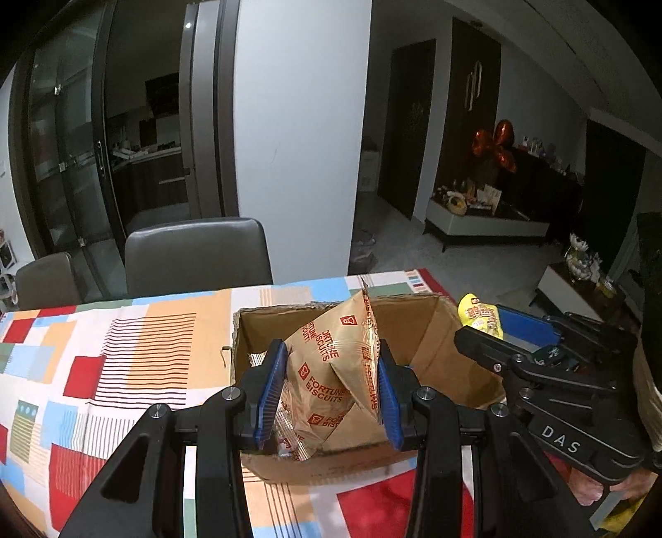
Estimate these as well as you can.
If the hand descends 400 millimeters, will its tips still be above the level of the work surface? no
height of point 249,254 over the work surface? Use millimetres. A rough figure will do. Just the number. 34
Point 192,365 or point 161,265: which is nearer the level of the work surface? point 192,365
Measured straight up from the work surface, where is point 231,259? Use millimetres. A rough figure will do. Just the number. 26
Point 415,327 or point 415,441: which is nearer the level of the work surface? point 415,327
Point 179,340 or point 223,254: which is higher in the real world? point 223,254
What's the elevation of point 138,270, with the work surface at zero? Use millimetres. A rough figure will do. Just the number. 27
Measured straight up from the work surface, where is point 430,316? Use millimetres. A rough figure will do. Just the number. 116
